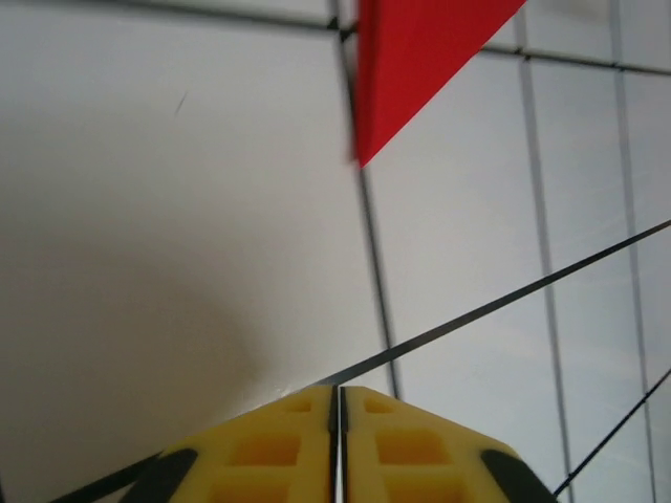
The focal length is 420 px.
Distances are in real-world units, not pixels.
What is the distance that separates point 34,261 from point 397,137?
104 millimetres

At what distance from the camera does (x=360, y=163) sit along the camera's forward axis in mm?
125

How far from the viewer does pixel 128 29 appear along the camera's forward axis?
0.292ft

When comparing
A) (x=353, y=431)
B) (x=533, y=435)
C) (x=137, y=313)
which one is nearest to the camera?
(x=353, y=431)

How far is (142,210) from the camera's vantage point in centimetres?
9.1

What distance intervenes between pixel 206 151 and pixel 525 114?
0.144 meters

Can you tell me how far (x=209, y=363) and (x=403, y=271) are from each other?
68mm

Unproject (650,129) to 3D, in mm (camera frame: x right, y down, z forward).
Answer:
(203, -80, 262)

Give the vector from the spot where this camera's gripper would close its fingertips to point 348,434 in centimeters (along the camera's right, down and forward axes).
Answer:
(0.1, -0.4, -2.4)

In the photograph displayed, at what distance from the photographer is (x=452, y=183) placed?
0.150 metres

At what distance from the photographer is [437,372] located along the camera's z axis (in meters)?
0.146

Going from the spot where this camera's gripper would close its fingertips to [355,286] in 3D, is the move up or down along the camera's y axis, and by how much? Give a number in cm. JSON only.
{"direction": "up", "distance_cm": 2.4}

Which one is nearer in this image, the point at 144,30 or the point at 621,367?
the point at 144,30

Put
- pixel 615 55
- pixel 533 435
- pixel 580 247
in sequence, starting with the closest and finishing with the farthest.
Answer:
pixel 533 435 → pixel 580 247 → pixel 615 55

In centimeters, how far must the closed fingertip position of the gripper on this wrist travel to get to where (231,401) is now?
2.8

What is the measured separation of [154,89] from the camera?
9.2 cm

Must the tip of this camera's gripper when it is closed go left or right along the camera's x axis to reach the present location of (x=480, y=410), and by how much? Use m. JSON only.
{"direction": "right", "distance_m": 0.055}

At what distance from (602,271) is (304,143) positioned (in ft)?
0.626

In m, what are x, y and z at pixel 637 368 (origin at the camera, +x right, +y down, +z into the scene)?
(0.185, 0.070, 0.250)

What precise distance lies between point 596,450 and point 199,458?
0.779 feet

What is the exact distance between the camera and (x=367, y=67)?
0.126 meters

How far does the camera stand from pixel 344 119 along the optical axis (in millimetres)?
122

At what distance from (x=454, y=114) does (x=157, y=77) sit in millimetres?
103

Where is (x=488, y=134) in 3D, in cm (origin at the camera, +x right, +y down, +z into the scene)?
(6.1, -4.7, 16.3)

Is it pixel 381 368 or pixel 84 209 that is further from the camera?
pixel 381 368

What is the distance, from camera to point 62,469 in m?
0.082

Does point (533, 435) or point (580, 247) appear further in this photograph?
point (580, 247)
